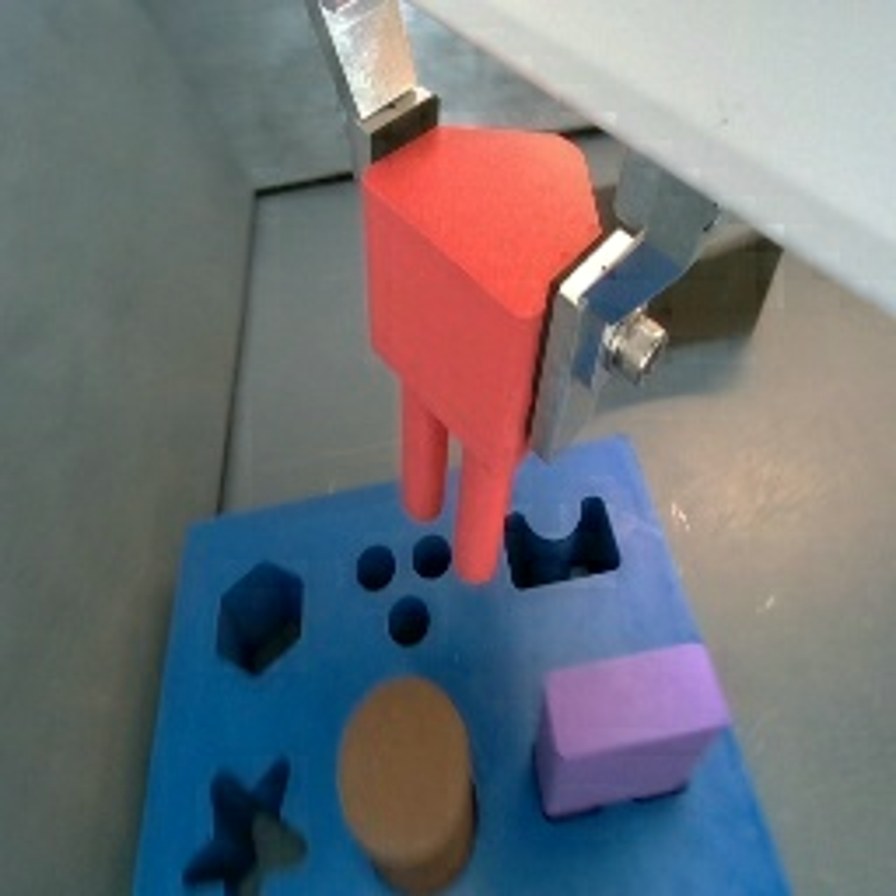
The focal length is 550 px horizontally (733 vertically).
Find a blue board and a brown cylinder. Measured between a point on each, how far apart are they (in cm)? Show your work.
Blue board: pixel (285, 617), depth: about 29.2 cm
Brown cylinder: pixel (407, 782), depth: about 16.3 cm
Gap in the image plane: about 7.3 cm
Depth gap = 29.2 - 16.3 = 12.9 cm
Distance = sqrt(gap in the image plane^2 + depth gap^2) = sqrt(7.3^2 + 12.9^2) = 14.8 cm
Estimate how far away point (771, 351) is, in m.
0.373
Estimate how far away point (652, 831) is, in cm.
19.6
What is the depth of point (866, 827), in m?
0.235
